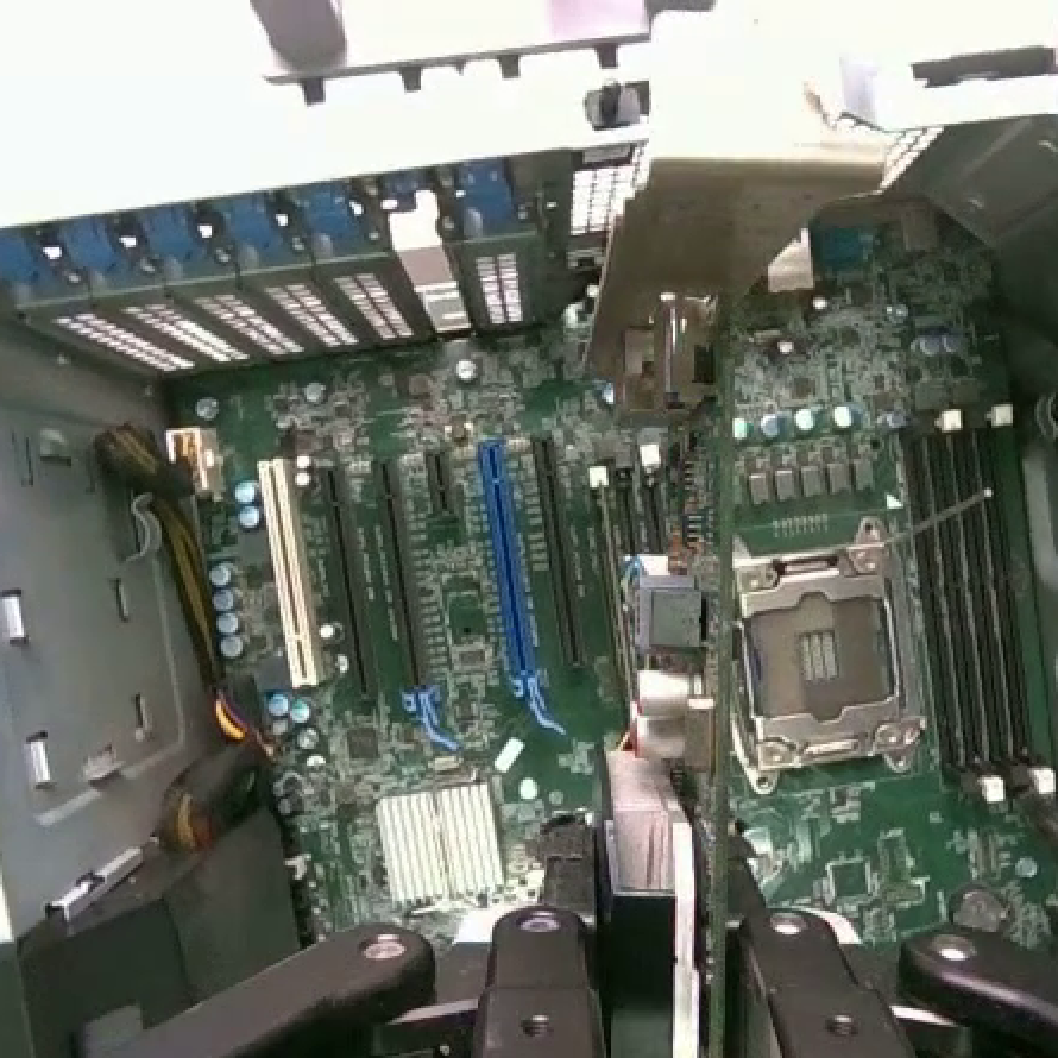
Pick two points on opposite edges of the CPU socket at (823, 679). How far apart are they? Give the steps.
Actual span: about 8.2 cm
Endpoints: (806, 552), (835, 759)
Span in pixels = sqrt((835 - 806)^2 + (759 - 552)^2) = 209 px
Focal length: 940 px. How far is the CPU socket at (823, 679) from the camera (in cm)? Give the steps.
Depth = focal length * actual span / span in pixels = 940 * 8.2 / 209 = 36.9 cm
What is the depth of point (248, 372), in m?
0.357
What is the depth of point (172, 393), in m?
0.355
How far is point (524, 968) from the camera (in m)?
0.098
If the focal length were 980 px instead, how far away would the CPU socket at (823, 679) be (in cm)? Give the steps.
Depth = focal length * actual span / span in pixels = 980 * 8.2 / 209 = 38.4 cm
